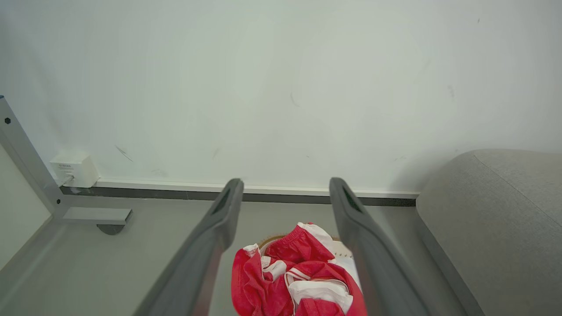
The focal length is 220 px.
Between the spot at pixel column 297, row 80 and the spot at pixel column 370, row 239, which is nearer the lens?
The spot at pixel column 370, row 239
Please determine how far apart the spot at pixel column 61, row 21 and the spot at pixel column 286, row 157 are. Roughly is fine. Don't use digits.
Six hundred twenty-two millimetres
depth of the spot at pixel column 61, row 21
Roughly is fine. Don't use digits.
Four hundred thirty-one millimetres
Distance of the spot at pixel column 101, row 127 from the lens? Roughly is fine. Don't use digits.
Five hundred eighty millimetres
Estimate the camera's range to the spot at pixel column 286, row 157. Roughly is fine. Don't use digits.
Six hundred seventy-three millimetres
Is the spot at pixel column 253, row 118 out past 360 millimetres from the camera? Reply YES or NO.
YES
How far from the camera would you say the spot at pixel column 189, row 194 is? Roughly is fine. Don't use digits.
Seven hundred thirty-one millimetres
